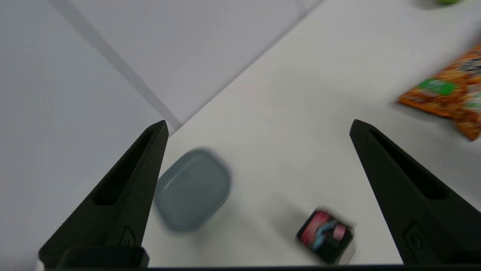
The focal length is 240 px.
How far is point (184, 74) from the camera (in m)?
0.491
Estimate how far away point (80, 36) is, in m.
0.365
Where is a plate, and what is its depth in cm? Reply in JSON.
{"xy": [191, 189], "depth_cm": 42.5}
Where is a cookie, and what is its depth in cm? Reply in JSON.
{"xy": [451, 98], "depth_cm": 32.3}
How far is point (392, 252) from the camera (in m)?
0.267
